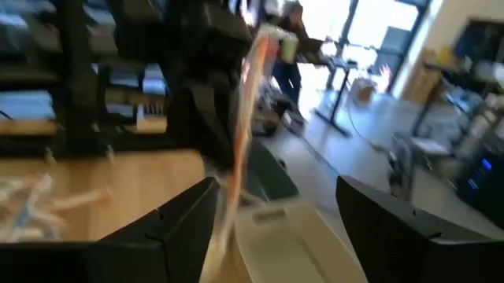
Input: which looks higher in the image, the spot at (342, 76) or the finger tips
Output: The spot at (342, 76)
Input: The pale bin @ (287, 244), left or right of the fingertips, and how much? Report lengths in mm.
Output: right by 41
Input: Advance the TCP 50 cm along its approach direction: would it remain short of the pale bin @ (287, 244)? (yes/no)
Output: No
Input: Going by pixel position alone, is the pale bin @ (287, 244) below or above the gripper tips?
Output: Below
